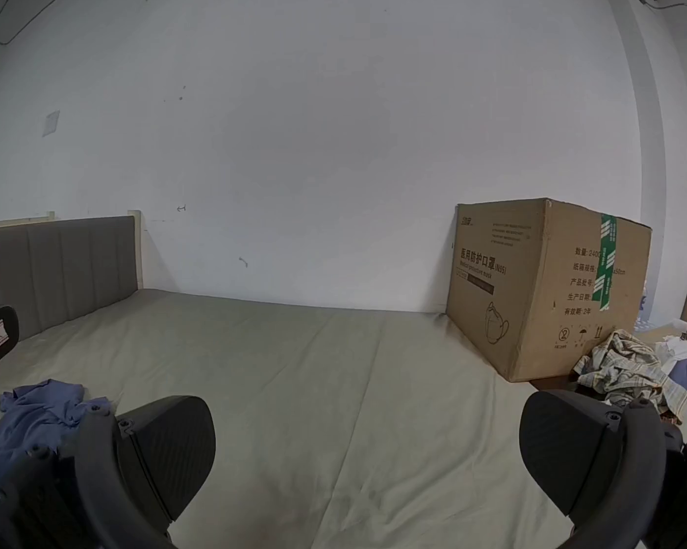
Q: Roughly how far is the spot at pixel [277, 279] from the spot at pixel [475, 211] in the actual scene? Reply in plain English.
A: approx 868 mm
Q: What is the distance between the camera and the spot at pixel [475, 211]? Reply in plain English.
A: The camera is 959 mm from the spot at pixel [475, 211].
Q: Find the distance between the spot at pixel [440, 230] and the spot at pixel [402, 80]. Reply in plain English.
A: Roughly 709 mm.
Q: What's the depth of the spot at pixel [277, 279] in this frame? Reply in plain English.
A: I'd say 1211 mm.
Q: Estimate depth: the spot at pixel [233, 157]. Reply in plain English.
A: I'd say 1104 mm.
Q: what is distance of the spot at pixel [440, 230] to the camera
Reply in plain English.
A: 1161 mm, roughly.
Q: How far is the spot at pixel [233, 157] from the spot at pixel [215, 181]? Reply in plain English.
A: Estimated: 136 mm.
